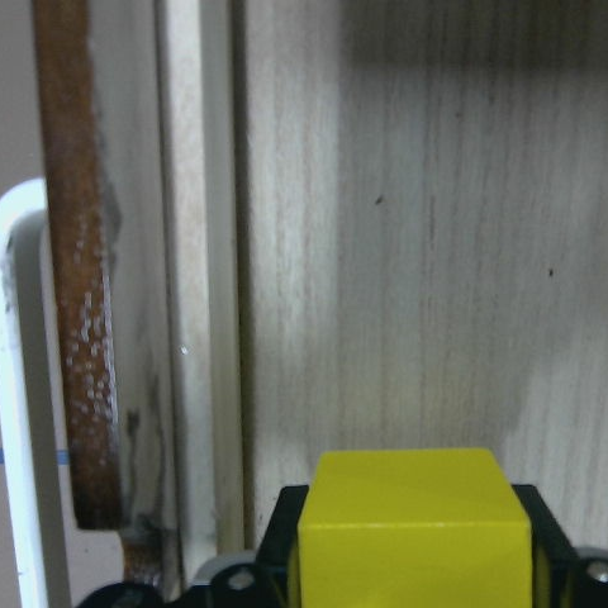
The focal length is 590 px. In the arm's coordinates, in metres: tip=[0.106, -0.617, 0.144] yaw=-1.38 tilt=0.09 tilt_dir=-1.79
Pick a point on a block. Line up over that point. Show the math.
Block: pixel (407, 519)
Going straight down, the gripper lands at: (406, 516)
Offset right in the picture ≈ -0.003 m
Offset up in the picture ≈ 0.014 m
Picture right, in the arm's axes = (cos(yaw), sin(yaw)) = (cos(-1.38), sin(-1.38)) = (0.190, -0.982)
Picture up, in the arm's axes = (-sin(yaw), cos(yaw)) = (0.982, 0.190)
Move = offset right * picture right + offset up * picture up = -0.003 * (0.190, -0.982) + 0.014 * (0.982, 0.190) = (0.013, 0.006) m
Target = tip + move = (0.106, -0.617) + (0.013, 0.006) = (0.119, -0.611) m
Distance to move = sqrt(0.013^2 + 0.006^2) = 0.014 m
Already lined up (within 0.02 m)? 0.014 < 0.02, so yes
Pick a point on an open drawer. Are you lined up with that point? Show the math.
Open drawer: pixel (457, 253)
Going straight down, the gripper lands at: (406, 516)
Offset right in the picture ≈ 0.019 m
Offset up in the picture ≈ 0.070 m
Picture right, in the arm's axes = (cos(yaw), sin(yaw)) = (cos(-1.38), sin(-1.38)) = (0.190, -0.982)
Picture up, in the arm's axes = (-sin(yaw), cos(yaw)) = (0.982, 0.190)
Move = offset right * picture right + offset up * picture up = 0.019 * (0.190, -0.982) + 0.070 * (0.982, 0.190) = (0.072, -0.005) m
Target = tip + move = (0.106, -0.617) + (0.072, -0.005) = (0.178, -0.622) m
Distance to move = sqrt(0.072^2 + (-0.005)^2) = 0.072 m
Lined up (within 0.02 m)? 0.072 >= 0.02, so no
